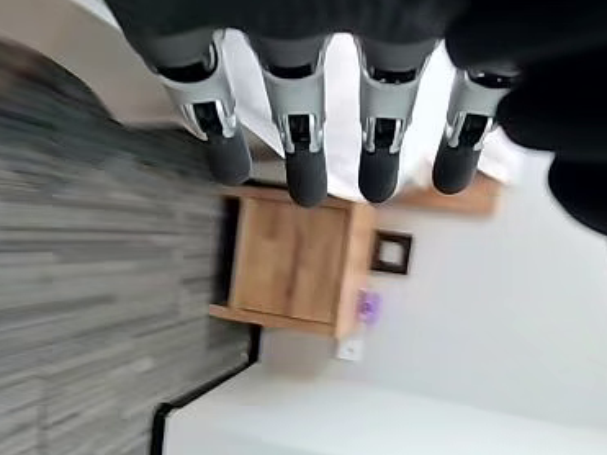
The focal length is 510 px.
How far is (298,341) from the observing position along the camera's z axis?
5.829 feet

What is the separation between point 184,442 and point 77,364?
40.4 cm

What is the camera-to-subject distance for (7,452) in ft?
3.00

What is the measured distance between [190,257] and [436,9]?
1.37 meters

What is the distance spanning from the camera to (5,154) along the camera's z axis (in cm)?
88.3

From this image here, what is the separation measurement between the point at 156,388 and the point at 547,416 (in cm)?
118.2

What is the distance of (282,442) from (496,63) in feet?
4.20

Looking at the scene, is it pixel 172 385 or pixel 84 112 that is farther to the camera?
pixel 172 385

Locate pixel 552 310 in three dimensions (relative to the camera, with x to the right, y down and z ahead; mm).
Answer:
(782, 254, 1510)

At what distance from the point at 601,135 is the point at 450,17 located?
38 mm

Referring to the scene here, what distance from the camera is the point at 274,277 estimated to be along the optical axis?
1447 mm

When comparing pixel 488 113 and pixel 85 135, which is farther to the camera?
pixel 85 135

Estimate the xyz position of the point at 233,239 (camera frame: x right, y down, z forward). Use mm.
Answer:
(-209, 42, 1615)

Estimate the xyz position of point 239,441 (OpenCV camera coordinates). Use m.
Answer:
(-0.162, 0.535, 1.259)

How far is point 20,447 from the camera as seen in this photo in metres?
0.94

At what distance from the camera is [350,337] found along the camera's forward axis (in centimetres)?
171.2

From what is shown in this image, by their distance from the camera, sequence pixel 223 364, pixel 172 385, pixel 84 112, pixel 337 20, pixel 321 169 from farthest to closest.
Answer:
pixel 223 364 → pixel 172 385 → pixel 84 112 → pixel 321 169 → pixel 337 20

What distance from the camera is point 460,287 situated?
5.248ft

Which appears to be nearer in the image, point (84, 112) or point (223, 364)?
point (84, 112)

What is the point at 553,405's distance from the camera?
1.50 meters

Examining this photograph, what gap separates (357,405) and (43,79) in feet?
3.73

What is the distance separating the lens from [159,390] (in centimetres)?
132.1

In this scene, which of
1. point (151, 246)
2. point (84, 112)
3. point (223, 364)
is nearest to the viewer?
point (84, 112)
